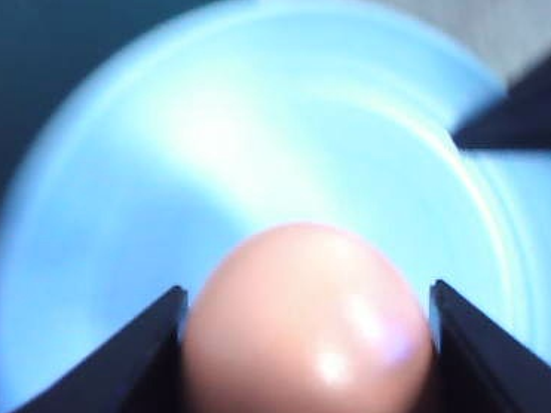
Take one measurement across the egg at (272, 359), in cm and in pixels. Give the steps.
Real size ≈ 3.9 cm
Opposite edges: (181, 359), (434, 359)
Apparent size = 434 - 181 = 253 px
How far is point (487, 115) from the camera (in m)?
0.249
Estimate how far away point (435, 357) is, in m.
0.111
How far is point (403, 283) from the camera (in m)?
0.112
